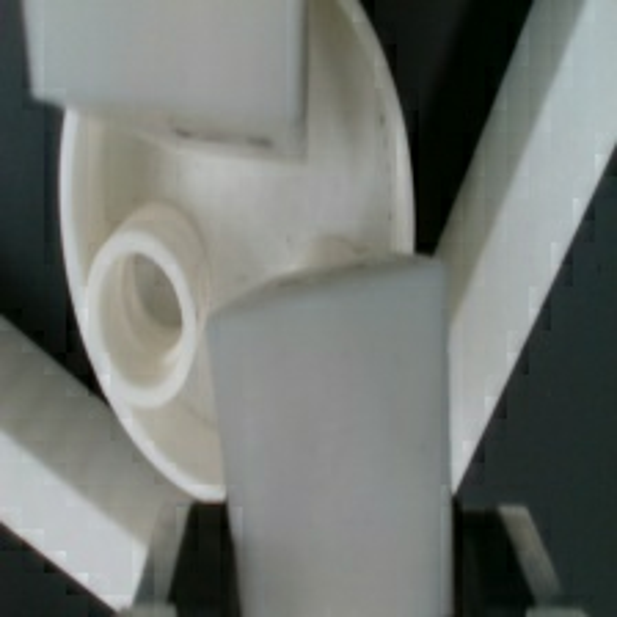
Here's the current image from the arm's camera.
Camera-to-pixel x=117, y=196 range? Answer in a sentence.
It's about 0.147 m away.
What's the depth of pixel x=48, y=530 in this frame? Tell me briefly.
Roughly 0.150 m.
Depth reading at pixel x=268, y=125? Tell me briefly.
Close to 0.065 m.
Out of pixel x=596, y=84 and pixel x=546, y=436, which one is the farther away? Answer in a sentence.
My answer is pixel x=546, y=436.
